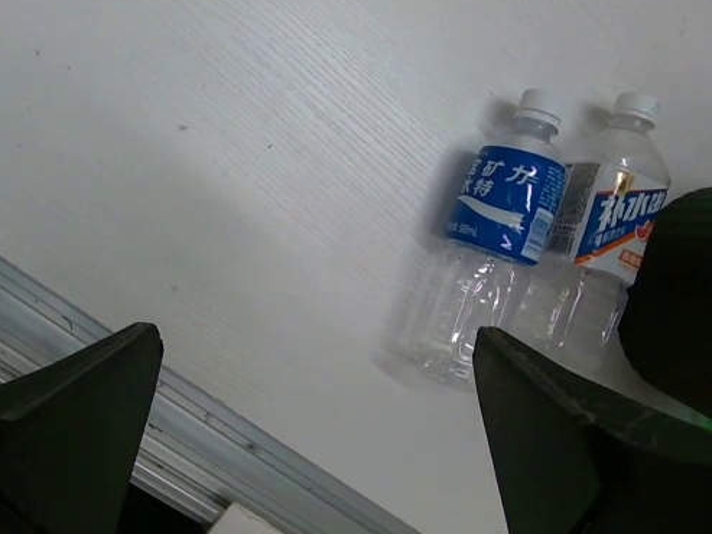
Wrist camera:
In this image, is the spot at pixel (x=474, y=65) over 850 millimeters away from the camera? no
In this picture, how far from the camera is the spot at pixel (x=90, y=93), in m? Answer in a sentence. The spot at pixel (x=90, y=93) has a depth from the camera of 0.342 meters.
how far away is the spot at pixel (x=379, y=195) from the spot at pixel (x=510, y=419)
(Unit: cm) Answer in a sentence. The spot at pixel (x=379, y=195) lies at a distance from the spot at pixel (x=510, y=419) of about 29.5 centimeters.
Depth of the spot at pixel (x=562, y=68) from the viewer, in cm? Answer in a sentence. Seen from the camera, the spot at pixel (x=562, y=68) lies at a depth of 42.7 centimeters.
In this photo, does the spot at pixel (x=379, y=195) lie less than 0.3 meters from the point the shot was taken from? no
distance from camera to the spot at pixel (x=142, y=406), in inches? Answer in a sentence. The distance from the camera to the spot at pixel (x=142, y=406) is 5.5 inches.
